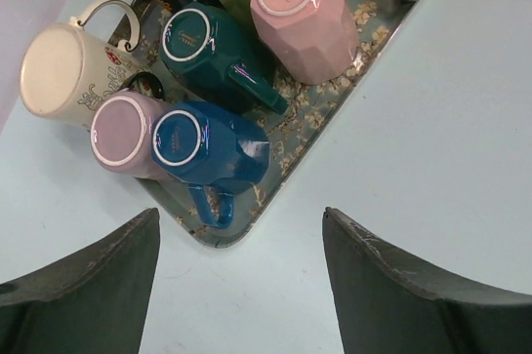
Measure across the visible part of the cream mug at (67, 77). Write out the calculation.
Real span ~ 16.8 cm
Opposite edges: (32, 113), (133, 11)
Apparent span = sqrt((133 - 32)**2 + (113 - 11)**2) = 144 px
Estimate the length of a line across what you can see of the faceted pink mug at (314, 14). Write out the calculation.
Real span ~ 7.6 cm
Opposite edges: (257, 28), (348, 7)
Apparent span = sqrt((348 - 257)**2 + (28 - 7)**2) = 93 px
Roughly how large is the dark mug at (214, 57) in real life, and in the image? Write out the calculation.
Real span ~ 12.6 cm
Opposite edges: (170, 18), (277, 112)
Apparent span = sqrt((277 - 170)**2 + (112 - 18)**2) = 142 px
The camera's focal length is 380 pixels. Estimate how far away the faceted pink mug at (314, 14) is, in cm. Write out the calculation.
Distance = focal length * real span / apparent span = 380 * 7.6 / 93 = 31.1 cm
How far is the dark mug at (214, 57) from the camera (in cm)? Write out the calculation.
Distance = focal length * real span / apparent span = 380 * 12.6 / 142 = 33.7 cm
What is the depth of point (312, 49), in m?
0.316
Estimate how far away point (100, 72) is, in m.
0.389
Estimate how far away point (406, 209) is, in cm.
34.5
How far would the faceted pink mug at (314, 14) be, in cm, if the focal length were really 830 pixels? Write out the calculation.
Distance = focal length * real span / apparent span = 830 * 7.6 / 93 = 67.8 cm
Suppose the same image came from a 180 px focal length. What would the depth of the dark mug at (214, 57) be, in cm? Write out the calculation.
Distance = focal length * real span / apparent span = 180 * 12.6 / 142 = 16.0 cm
